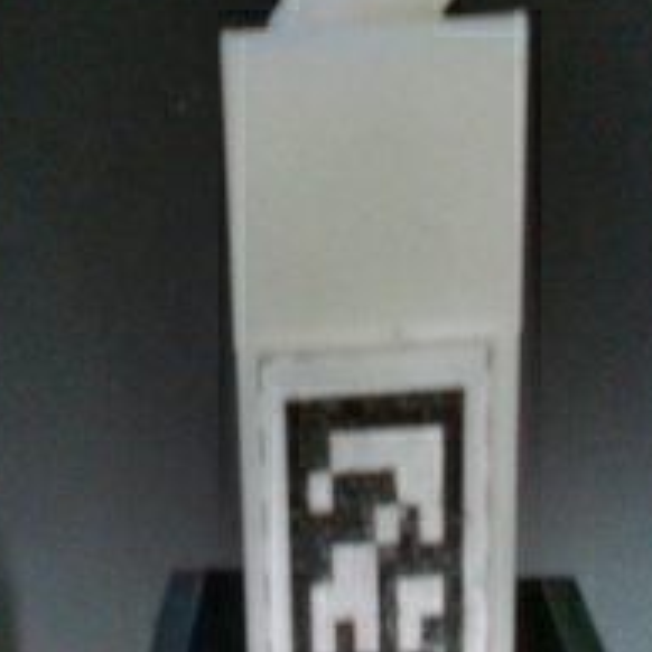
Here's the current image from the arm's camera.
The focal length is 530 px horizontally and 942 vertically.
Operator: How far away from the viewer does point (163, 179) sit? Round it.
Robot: About 9 cm from the camera.
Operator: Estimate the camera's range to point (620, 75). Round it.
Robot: Close to 8 cm.
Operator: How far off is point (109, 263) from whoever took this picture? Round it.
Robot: That's 9 cm.
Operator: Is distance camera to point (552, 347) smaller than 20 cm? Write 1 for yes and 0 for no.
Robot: 1
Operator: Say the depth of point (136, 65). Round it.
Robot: Approximately 9 cm.
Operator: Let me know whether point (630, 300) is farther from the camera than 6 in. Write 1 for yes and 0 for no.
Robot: 0
